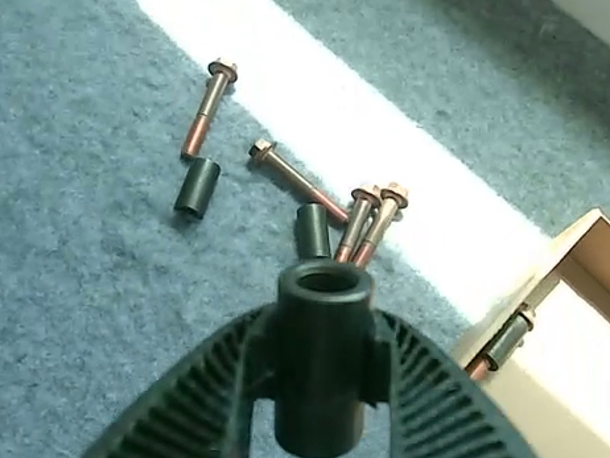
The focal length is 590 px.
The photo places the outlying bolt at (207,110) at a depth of thirty-eight centimetres.
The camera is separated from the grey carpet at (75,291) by thirty-three centimetres.
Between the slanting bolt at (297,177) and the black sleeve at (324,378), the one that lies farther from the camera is the slanting bolt.
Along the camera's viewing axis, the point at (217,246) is thirty-five centimetres out.
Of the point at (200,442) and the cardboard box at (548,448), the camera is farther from the cardboard box at (548,448).
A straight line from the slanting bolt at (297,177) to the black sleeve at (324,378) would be twenty-six centimetres long.
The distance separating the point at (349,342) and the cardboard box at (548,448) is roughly twenty-eight centimetres.
